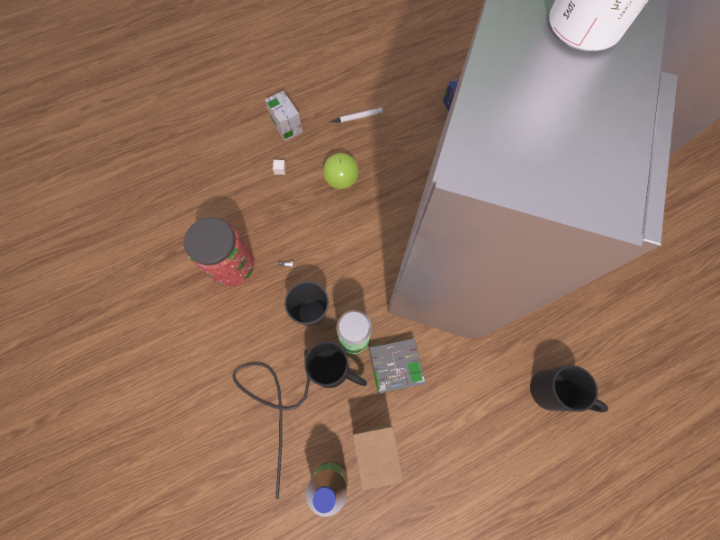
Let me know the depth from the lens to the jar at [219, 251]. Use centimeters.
~65.2 cm
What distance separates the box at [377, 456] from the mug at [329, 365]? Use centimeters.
~18.3 cm
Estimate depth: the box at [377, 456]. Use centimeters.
~59.6 cm
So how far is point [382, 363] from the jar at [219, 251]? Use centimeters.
~33.0 cm
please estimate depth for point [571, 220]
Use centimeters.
~30.8 cm
